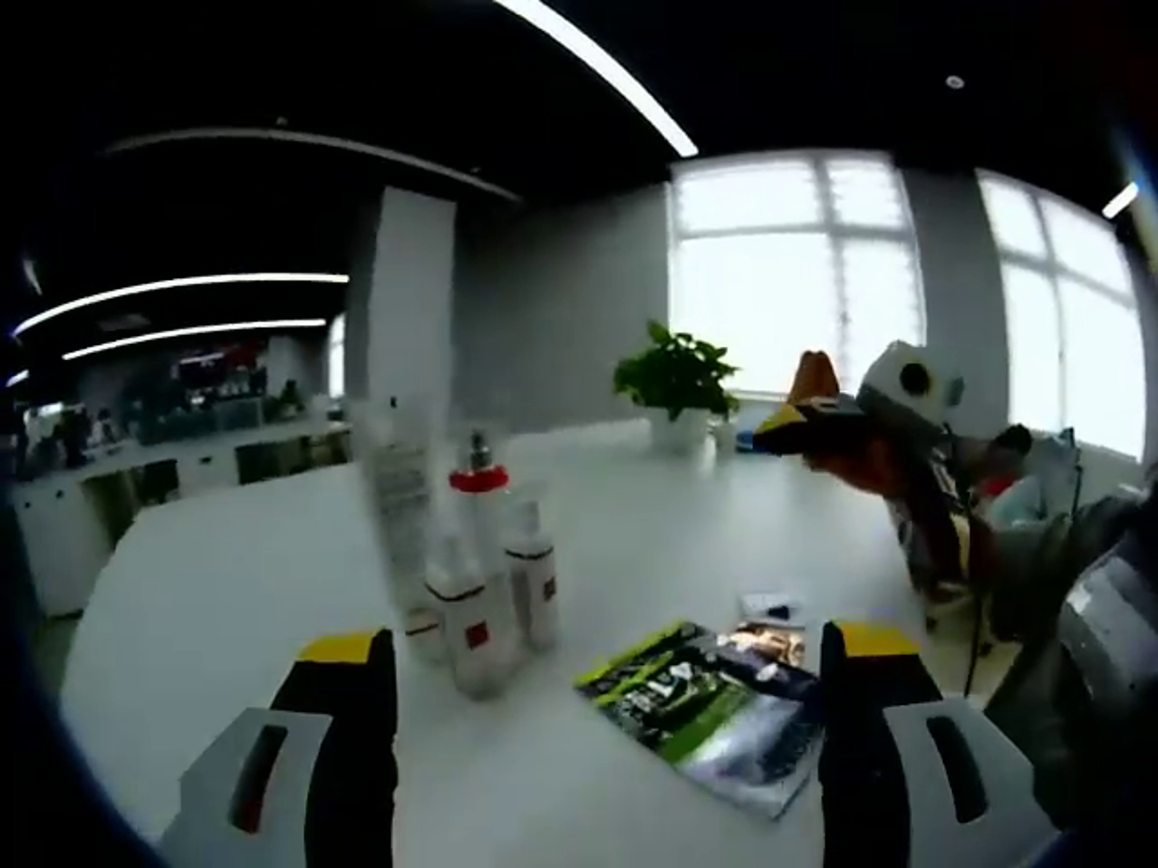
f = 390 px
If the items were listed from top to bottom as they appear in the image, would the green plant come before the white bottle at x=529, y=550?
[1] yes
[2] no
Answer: 1
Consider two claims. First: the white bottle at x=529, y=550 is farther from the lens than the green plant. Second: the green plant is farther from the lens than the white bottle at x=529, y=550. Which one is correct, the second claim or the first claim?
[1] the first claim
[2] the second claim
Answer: 2
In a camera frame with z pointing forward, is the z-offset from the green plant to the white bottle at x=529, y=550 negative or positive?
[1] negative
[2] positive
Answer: 1
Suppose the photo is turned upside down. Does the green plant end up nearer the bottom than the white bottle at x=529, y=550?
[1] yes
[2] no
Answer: 1
